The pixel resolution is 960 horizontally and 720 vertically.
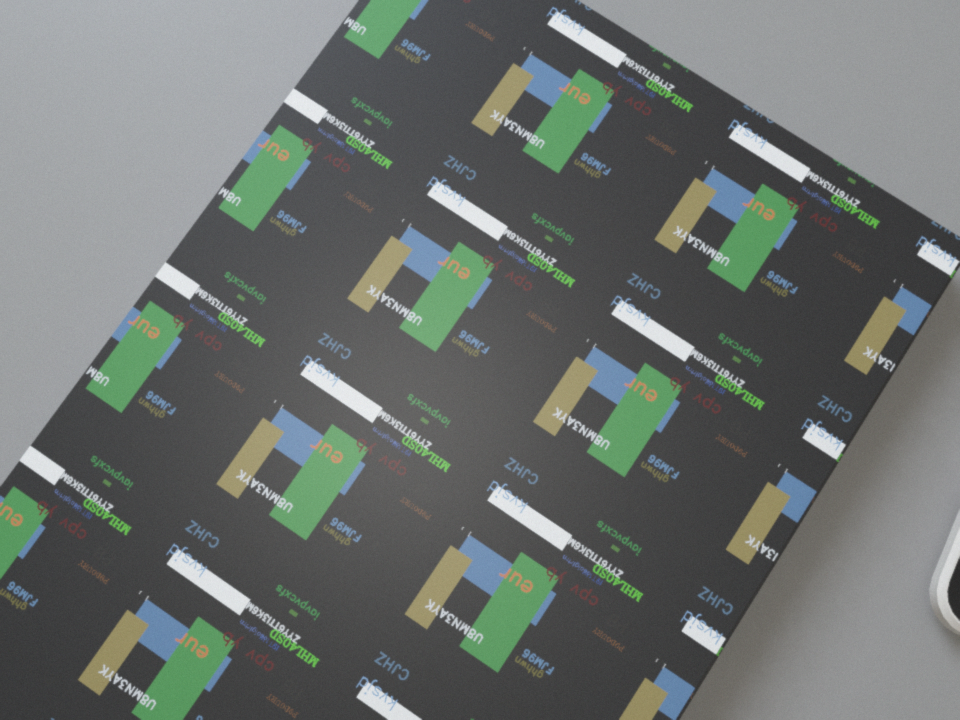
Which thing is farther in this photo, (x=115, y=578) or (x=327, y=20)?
(x=327, y=20)

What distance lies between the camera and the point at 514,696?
0.277 metres

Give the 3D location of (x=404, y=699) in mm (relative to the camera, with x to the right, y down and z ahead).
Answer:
(-18, 80, 277)

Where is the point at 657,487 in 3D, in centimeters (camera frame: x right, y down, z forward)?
(4.3, 3.1, 28.5)

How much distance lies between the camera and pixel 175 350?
0.956 ft

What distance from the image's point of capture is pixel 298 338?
0.292 metres

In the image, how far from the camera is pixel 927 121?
321mm

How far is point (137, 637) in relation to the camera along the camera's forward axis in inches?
11.01

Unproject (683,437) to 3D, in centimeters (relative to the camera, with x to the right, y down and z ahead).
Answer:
(5.0, 1.9, 28.8)

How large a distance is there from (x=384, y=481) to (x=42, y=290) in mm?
109

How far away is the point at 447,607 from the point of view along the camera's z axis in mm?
281

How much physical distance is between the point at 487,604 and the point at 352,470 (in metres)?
0.046

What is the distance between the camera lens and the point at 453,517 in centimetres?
28.4

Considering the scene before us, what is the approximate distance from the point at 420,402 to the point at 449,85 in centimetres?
8.3

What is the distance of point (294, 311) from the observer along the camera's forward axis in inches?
11.54

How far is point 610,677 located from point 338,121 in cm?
15.4

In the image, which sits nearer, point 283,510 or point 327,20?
point 283,510

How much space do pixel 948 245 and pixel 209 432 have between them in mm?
190

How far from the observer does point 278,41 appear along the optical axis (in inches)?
12.79

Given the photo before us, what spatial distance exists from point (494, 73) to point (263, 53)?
0.068 m
